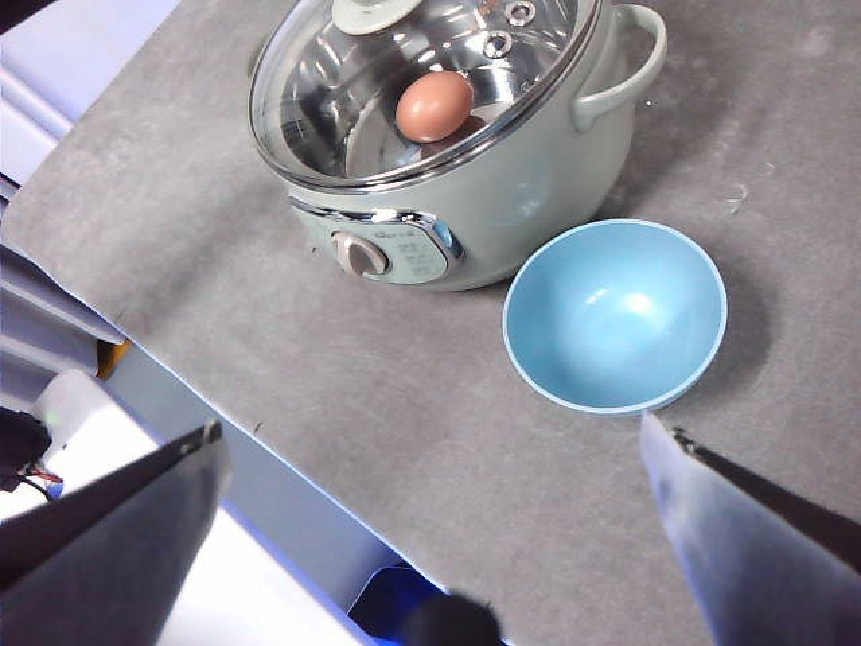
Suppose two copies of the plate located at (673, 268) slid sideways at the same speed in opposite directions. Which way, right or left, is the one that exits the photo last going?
Left.

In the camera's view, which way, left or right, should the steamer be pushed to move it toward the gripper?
Left.

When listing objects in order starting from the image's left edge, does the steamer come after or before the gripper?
After.

